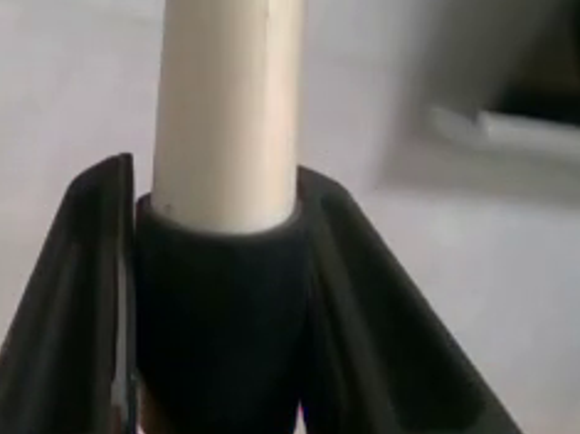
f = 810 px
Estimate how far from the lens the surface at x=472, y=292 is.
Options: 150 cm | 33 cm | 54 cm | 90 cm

90 cm

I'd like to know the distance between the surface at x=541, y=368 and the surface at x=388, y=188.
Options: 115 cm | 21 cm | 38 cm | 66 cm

38 cm

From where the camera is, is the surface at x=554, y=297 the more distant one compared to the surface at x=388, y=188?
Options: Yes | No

Yes

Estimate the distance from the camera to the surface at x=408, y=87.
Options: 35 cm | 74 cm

74 cm

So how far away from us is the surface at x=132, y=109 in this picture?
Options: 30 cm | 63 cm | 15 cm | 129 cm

63 cm

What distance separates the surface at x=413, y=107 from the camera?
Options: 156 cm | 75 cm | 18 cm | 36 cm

75 cm

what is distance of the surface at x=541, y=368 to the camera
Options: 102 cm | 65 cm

102 cm

